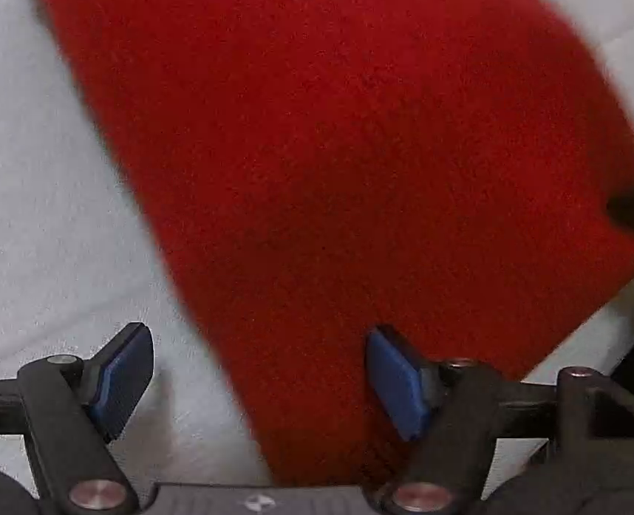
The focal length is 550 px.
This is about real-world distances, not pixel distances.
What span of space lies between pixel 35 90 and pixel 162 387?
0.482ft

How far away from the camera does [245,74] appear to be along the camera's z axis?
0.18 meters

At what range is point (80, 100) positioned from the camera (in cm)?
22.7

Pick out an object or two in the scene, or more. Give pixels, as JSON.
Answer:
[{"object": "red knitted garment", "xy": [317, 92]}]

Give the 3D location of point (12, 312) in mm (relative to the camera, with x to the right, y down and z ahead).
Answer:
(-115, 23, 187)

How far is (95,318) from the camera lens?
197 mm

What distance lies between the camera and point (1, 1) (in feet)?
0.77

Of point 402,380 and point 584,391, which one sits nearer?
point 584,391

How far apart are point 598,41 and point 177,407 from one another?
0.37 metres

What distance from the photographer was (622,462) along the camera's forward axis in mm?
67

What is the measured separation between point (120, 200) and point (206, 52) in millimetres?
73

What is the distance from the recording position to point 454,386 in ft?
0.33

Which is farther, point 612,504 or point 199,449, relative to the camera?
point 199,449

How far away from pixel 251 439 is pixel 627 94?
33.2 cm

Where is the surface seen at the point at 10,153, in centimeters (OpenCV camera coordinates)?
(-13.2, -4.3, 20.9)

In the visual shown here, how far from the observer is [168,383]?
19.7 cm

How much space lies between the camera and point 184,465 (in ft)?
0.62

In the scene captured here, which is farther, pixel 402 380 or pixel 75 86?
pixel 75 86
